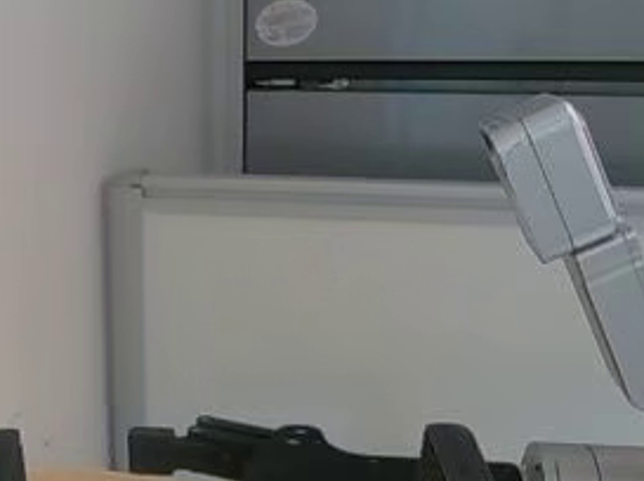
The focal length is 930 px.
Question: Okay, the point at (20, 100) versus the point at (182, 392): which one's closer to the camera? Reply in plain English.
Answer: The point at (20, 100) is closer.

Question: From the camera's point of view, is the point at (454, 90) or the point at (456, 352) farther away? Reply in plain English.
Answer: I think the point at (454, 90).

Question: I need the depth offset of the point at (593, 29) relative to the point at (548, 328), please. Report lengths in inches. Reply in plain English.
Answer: Roughly 11.9 inches farther from the camera.

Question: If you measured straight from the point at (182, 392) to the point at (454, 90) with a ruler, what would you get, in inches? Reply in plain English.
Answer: ~18.9 inches

